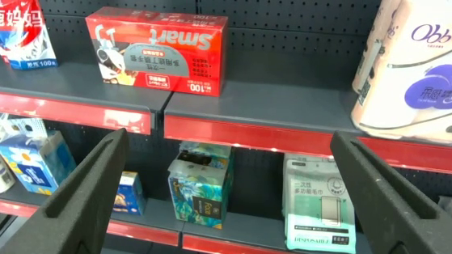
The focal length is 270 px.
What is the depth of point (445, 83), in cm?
34.4
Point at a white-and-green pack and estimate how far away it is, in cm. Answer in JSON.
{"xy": [318, 207], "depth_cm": 68.7}
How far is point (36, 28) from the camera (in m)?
0.51
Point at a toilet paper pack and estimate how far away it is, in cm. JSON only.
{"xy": [411, 105], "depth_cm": 36.8}
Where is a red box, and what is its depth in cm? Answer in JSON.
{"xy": [160, 49], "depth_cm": 44.9}
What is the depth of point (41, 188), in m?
0.74
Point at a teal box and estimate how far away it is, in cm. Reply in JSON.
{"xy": [38, 158], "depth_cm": 65.6}
